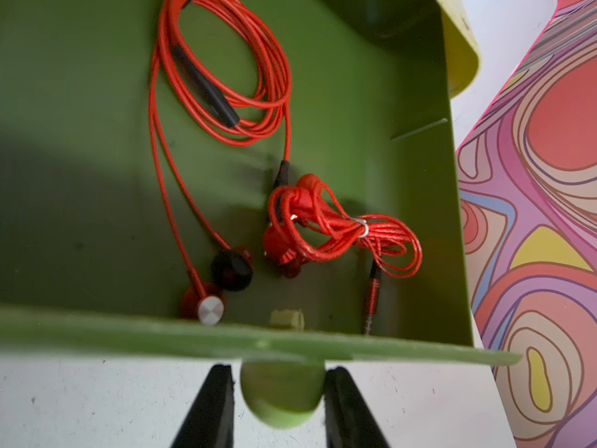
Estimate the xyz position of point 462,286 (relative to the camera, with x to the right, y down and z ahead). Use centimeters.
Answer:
(7.5, 2.6, 15.7)

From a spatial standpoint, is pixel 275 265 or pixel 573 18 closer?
pixel 275 265

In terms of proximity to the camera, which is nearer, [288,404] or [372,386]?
[288,404]

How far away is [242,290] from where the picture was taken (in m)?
0.122

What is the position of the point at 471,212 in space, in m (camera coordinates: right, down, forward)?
(0.356, -0.024, 0.694)

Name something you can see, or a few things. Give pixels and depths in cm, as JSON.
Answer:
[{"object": "drawer", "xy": [17, 111], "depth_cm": 8.1}]

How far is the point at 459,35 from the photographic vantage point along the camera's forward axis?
145 mm

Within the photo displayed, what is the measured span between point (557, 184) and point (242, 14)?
66.8 centimetres

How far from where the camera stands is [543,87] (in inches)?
24.20

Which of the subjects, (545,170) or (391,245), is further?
(545,170)

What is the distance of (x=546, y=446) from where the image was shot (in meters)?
0.598

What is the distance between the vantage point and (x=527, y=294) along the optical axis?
620 mm

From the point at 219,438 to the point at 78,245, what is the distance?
5.9 centimetres

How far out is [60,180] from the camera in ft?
0.284

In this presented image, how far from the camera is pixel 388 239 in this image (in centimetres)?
16.4

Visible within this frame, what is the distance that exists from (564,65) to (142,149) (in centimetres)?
76.4

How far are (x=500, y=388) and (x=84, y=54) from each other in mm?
777

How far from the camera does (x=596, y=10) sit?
548 mm
